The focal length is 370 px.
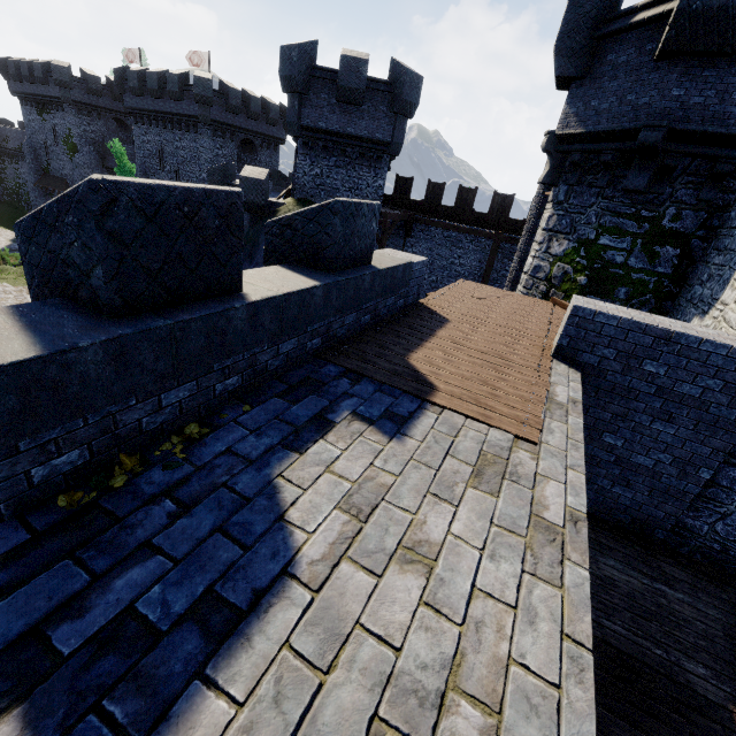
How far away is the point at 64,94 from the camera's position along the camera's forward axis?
3766 cm

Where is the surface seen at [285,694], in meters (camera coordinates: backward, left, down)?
(-1.81, 0.40, 1.60)

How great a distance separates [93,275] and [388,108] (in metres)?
20.6

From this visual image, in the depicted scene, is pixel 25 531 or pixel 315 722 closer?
pixel 315 722

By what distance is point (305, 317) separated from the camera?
4.61m

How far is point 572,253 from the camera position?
1097 centimetres

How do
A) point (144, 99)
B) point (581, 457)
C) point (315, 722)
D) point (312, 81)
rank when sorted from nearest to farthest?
point (315, 722) → point (581, 457) → point (312, 81) → point (144, 99)

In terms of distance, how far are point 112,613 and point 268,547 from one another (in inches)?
34.5

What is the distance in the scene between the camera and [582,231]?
10.6m

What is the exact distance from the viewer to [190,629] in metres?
2.00

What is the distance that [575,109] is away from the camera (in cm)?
1032

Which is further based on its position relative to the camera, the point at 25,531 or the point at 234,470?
the point at 234,470

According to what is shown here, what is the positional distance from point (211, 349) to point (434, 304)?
6125 millimetres

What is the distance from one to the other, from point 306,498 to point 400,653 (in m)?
1.22

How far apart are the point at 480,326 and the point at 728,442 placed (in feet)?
14.5

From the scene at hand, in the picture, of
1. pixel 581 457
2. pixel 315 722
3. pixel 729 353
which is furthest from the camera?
pixel 729 353

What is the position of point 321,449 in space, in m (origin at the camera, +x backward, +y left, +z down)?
(-3.46, 0.44, 0.76)

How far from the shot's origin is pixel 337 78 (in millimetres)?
18062

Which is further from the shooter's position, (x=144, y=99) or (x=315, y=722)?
(x=144, y=99)

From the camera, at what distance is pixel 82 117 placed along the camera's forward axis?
39.8 meters

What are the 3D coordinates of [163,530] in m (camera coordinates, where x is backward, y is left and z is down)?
(-2.46, 1.36, 1.09)

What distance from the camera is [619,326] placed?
20.1 ft

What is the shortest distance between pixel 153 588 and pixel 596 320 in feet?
22.6
